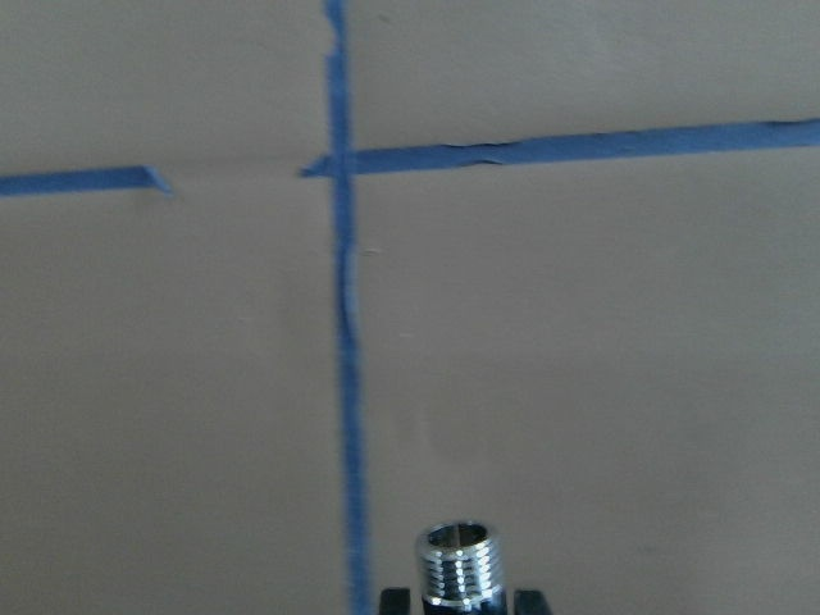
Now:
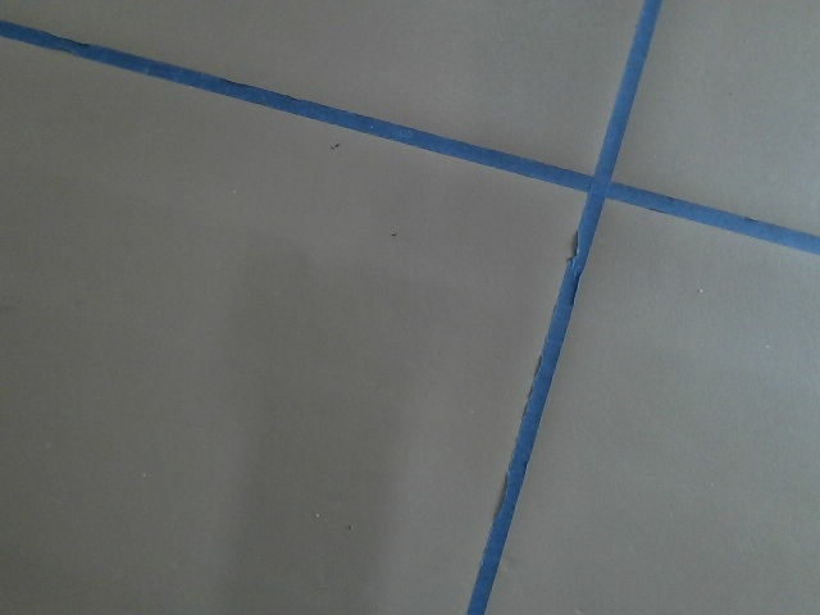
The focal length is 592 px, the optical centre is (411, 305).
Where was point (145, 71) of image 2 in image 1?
[614, 153]
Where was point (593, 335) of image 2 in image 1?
out of view
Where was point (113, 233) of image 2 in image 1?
[646, 426]
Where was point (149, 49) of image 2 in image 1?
[609, 117]
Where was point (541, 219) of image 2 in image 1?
out of view
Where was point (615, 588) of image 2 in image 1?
out of view
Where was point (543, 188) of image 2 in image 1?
out of view
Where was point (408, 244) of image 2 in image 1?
out of view
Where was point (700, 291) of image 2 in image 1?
out of view
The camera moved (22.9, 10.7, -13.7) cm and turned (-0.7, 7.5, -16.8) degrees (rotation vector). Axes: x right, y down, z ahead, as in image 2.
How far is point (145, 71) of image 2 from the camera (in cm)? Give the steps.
Same point in image 1: (614, 153)
Lens distortion: small
Without the rotation = (614, 153) rotated by (0.7, -7.5, 16.8) degrees = (567, 203)
Shift in x = 567 − 145 = 422 px
Pixels from centre = 567 − 411 = 156 px
Depth = (focal length × move right − pixels from centre × move ahead) / shift = (592 × 22.9 − 156 × (-13.7)) / 422 = (13556.8 − (-2137.2)) / 422 = 15694 / 422 = 37.2 cm
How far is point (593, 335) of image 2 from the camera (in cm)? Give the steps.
Same point in image 1: out of view, so can't triangulate
Estimated depth ≈ 35.1 cm
